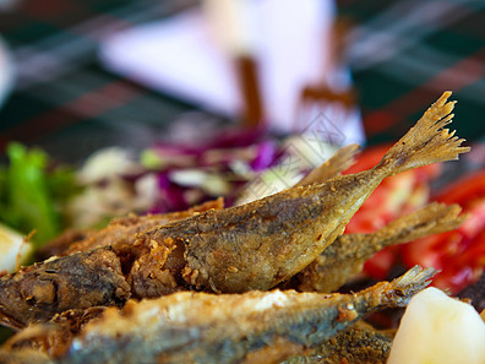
dist the crispy fried fish at column 279, row 223 to the fish tail at column 426, row 140? Reply in plain English.
=> The actual distance between the crispy fried fish at column 279, row 223 and the fish tail at column 426, row 140 is close to 0.05 m.
The spot at pixel column 92, row 284 is how far from the spot at pixel column 290, row 246? Reply in plain English.
=> Straight-line distance, the spot at pixel column 290, row 246 to the spot at pixel column 92, row 284: 0.06 m.
Which is closer to the camera if you compare the spot at pixel column 104, row 173 and the fish tail at column 426, row 140? Reply in plain English.
=> In the comparison between the spot at pixel column 104, row 173 and the fish tail at column 426, row 140, the closer to the camera is the fish tail at column 426, row 140.
I want to know how far the spot at pixel column 290, row 246 is from the camera. Reply in plain English.
=> Measured from the camera, the spot at pixel column 290, row 246 is 0.24 m away.
What's the depth of the crispy fried fish at column 279, row 223 in this frame? Reply in plain English.
=> Along the camera's viewing axis, the crispy fried fish at column 279, row 223 is 0.24 m out.
Based on this photo, what's the distance between the spot at pixel column 330, row 217 and the spot at pixel column 104, row 173? Reply in plain English.
=> The straight-line distance between the spot at pixel column 330, row 217 and the spot at pixel column 104, row 173 is 0.21 m.
